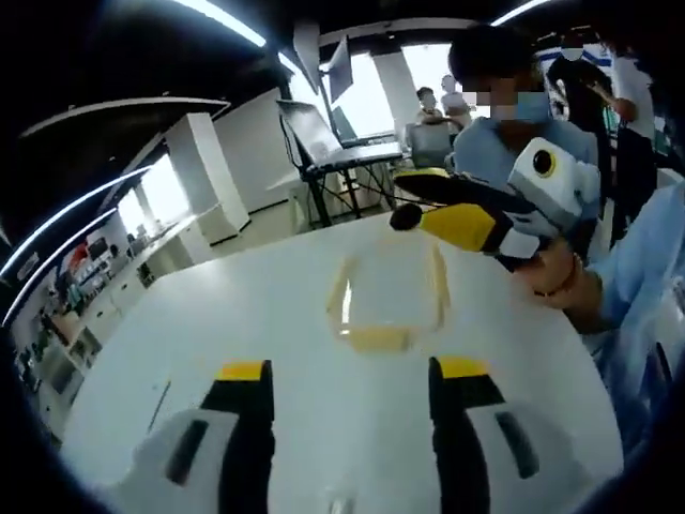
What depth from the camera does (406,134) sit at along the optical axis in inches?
97.07

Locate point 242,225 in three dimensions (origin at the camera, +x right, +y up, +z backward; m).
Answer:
(-2.075, 0.593, -4.054)

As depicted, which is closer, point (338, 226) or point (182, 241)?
point (338, 226)

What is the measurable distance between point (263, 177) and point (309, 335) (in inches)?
191.39

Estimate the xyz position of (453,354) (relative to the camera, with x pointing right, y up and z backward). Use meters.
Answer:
(0.107, -0.101, -0.196)

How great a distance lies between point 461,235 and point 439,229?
16mm

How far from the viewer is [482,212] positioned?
0.121 metres

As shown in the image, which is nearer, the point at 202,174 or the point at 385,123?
the point at 202,174

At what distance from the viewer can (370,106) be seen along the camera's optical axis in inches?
147.95

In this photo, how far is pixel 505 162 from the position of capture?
45.3cm

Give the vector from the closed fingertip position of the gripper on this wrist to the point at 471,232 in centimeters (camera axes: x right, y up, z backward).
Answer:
(7.8, 6.4, 0.2)

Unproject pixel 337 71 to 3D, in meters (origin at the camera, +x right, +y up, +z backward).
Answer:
(-0.068, 1.182, -1.088)

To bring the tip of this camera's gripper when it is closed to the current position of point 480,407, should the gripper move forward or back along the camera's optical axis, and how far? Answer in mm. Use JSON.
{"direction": "back", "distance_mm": 70}

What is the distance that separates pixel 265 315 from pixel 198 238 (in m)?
3.043

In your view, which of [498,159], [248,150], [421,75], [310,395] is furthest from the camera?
[248,150]

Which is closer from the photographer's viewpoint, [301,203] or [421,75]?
[301,203]

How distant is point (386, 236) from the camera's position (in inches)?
17.83

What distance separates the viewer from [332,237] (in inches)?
20.79

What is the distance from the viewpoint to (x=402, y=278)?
0.326 metres

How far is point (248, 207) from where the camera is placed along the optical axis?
15.507ft

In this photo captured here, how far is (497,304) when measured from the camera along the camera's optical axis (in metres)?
0.226

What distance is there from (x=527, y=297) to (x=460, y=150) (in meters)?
0.517

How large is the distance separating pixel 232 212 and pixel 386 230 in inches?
163.25

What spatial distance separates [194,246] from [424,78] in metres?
4.941

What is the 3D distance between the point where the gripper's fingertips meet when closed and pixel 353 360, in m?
0.125

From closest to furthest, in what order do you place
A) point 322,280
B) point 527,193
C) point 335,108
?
point 527,193 < point 322,280 < point 335,108

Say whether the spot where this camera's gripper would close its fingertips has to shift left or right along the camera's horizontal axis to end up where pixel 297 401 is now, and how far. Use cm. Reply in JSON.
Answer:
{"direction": "left", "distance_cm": 5.2}
